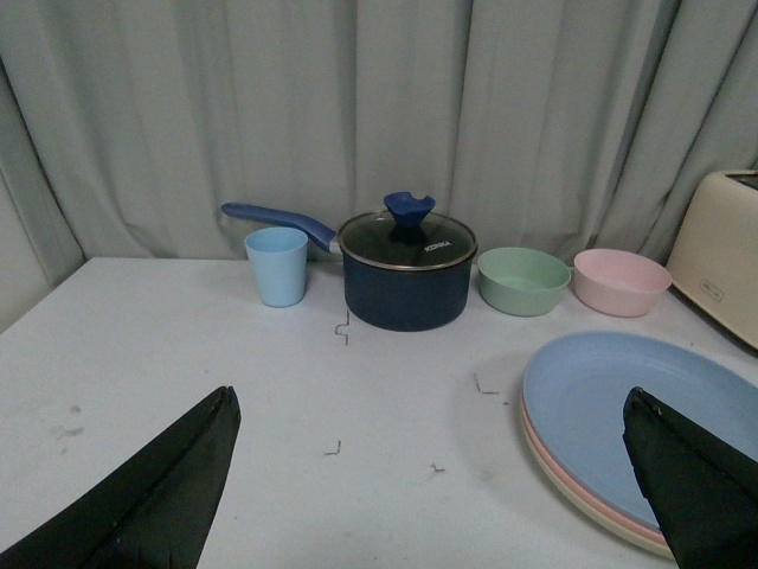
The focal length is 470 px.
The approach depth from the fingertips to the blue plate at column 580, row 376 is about 12 inches.
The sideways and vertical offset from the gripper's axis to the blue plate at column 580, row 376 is 8 inches to the right and 10 inches down.
